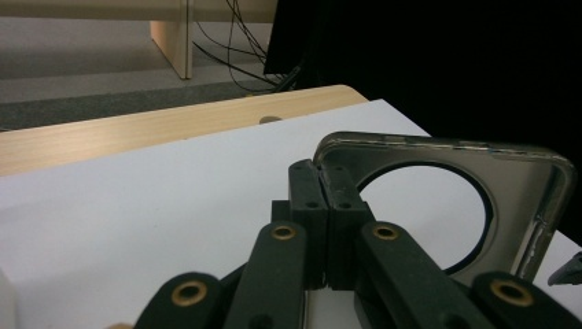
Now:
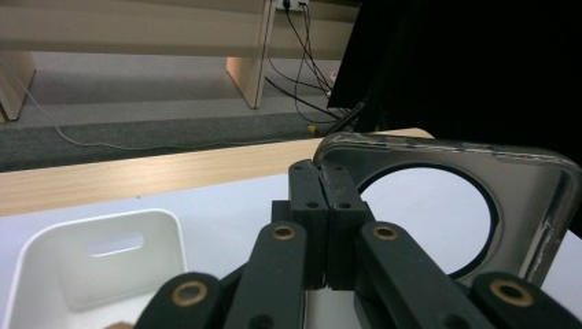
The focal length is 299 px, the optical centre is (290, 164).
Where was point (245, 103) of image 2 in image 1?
[174, 74]
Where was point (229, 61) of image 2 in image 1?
[153, 27]
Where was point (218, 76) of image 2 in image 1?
[142, 44]
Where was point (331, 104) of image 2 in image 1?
[268, 71]
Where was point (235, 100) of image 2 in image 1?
[163, 71]
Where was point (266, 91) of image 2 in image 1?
[198, 59]
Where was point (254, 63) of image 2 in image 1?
[179, 28]
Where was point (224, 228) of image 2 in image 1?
[97, 210]
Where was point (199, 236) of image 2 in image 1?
[60, 223]
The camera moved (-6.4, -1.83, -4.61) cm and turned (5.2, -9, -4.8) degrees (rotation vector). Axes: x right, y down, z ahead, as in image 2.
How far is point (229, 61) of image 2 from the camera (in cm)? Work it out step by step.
Match in image 1: (153, 27)
Lens distortion: small
With the camera's turn undone = (153, 27) rotated by (-5.2, 9, 4.8) degrees = (220, 57)
Disparity in x = 220 − 229 = -9 px, too small to triangulate
Depth ≈ 213.7 cm
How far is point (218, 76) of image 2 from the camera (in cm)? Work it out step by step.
Match in image 1: (142, 44)
Lens distortion: small
With the camera's turn undone = (142, 44) rotated by (-5.2, 9, 4.8) degrees = (209, 71)
Disparity in x = 209 − 218 = -9 px, too small to triangulate
Depth ≈ 212.2 cm
